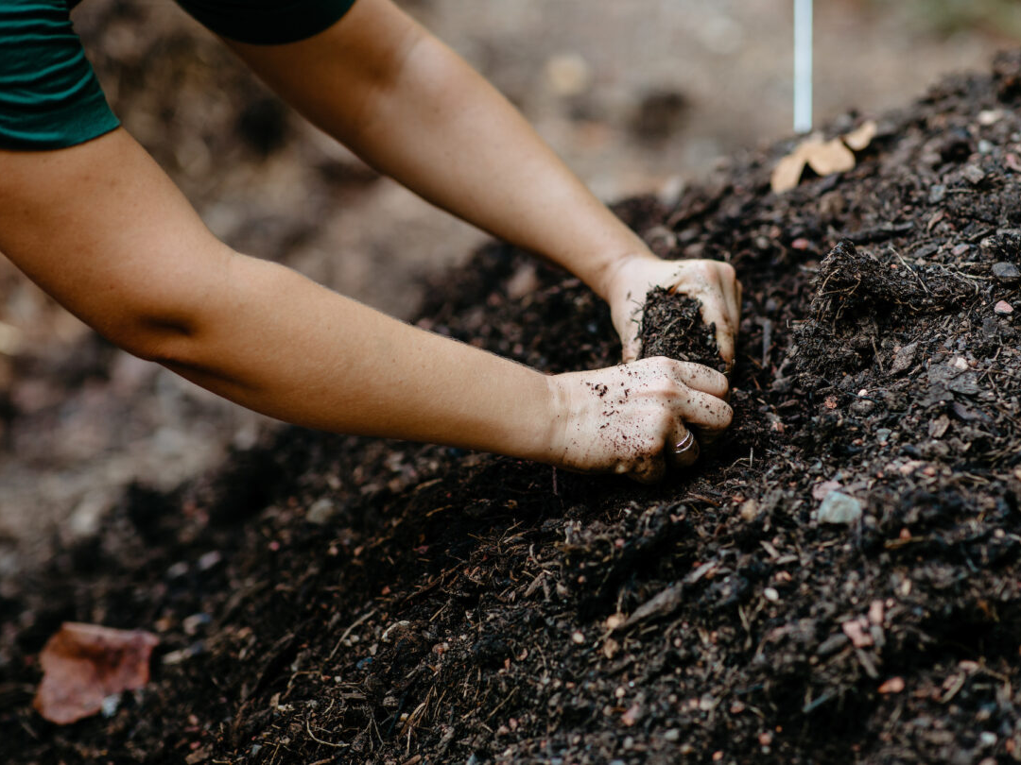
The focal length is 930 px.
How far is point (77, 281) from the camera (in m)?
0.322
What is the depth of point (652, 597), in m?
0.370
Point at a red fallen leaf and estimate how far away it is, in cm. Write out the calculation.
Pixel: (90, 669)
Opposite edges: (33, 703), (152, 635)
Apparent size = √((152 − 33)² + (703 − 635)²) = 137 px
Physical size ≈ 8.0 cm
Distance = focal length × physical size / apparent size = 930 × 8.0 / 137 = 54.3 cm
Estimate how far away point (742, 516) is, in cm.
37.7
